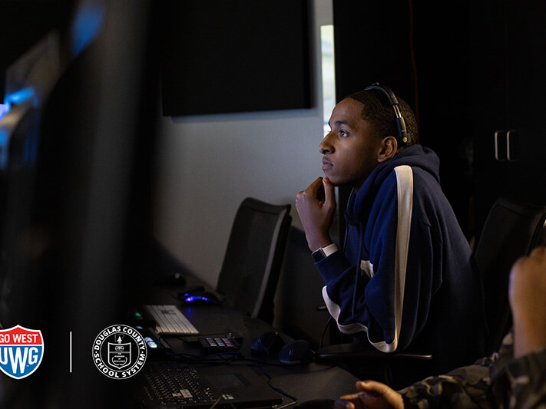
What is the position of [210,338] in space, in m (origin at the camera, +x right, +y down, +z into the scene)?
(-0.14, 0.31, 1.45)

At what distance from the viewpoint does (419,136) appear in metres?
3.41

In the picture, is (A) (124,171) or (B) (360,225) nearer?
(A) (124,171)

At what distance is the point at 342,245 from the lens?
7.00ft

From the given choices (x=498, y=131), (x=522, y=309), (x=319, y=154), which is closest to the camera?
(x=522, y=309)

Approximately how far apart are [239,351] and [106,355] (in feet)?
2.65

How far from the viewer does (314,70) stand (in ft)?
7.14

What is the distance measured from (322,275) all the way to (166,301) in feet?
2.47

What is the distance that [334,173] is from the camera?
1.42 m

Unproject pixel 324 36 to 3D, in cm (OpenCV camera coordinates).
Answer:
(18, -58, 214)

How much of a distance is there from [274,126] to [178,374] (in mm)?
1267

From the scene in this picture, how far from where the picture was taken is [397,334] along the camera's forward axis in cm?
122

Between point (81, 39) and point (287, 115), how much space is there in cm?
175

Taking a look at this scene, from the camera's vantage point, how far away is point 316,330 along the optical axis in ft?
7.33

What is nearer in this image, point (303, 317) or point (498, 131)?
point (303, 317)

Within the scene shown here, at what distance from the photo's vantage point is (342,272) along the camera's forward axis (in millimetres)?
1288

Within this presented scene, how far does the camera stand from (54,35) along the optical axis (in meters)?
0.54

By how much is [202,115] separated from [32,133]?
1857 millimetres

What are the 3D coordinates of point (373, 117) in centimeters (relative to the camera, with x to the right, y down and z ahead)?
(22, -19, 138)

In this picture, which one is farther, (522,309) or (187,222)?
(187,222)

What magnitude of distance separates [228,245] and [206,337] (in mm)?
826

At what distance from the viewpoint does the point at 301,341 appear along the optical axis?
1325mm

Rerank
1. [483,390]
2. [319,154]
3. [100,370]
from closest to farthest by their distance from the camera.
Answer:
[100,370], [483,390], [319,154]
